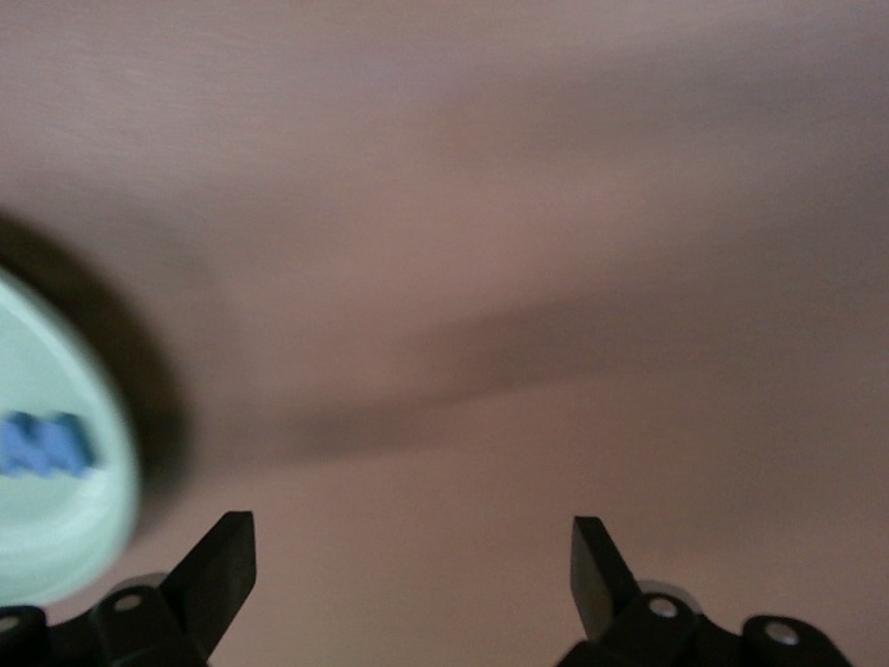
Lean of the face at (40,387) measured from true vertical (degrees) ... 87
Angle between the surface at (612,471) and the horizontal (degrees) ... 0
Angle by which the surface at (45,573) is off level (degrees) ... 56
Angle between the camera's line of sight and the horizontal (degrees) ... 66
